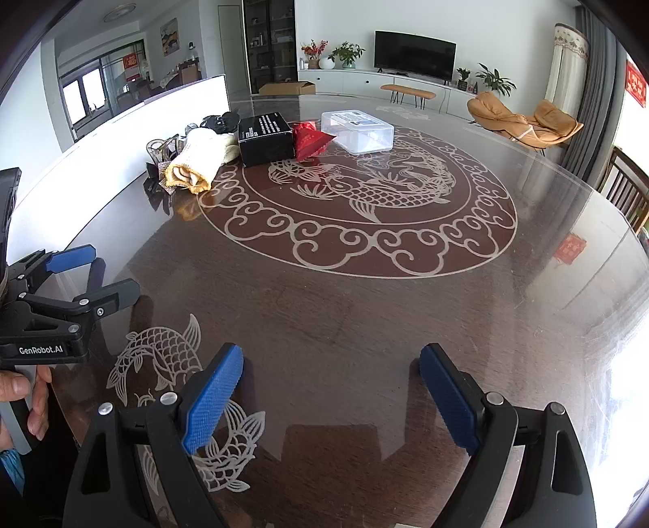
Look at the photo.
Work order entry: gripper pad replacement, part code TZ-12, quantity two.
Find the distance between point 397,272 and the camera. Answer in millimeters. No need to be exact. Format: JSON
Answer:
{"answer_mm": 161}
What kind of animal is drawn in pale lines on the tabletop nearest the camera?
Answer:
Fish with scales
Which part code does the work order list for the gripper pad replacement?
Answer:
The work order lists part code TZ-12.
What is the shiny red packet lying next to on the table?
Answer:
The red packet is next to a black box.
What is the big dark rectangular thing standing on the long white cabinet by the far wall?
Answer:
It is a flat-screen television.
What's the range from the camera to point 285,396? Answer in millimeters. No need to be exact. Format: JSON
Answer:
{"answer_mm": 113}
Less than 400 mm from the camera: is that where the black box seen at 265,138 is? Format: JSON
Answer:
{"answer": true}
